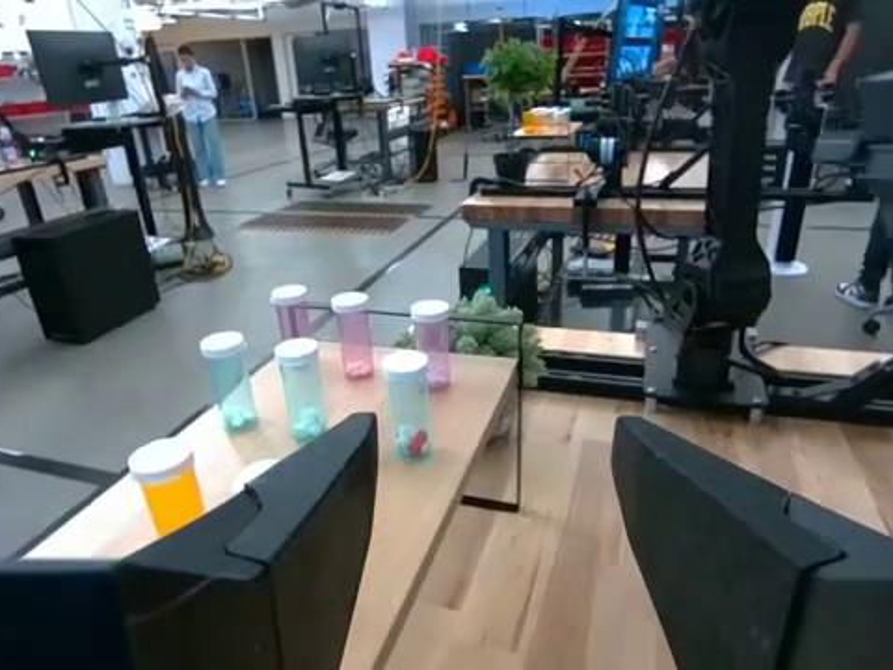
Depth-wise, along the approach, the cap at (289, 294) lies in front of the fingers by 35 cm.
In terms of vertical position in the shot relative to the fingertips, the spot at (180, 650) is further down.
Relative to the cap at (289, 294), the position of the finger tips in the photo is lower.
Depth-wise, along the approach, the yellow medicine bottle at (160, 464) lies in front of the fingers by 13 cm.
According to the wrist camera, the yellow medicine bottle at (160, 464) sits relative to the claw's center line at 9 cm down.
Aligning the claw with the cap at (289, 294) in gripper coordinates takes 14 cm left and 7 cm down.
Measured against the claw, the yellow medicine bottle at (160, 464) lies left.
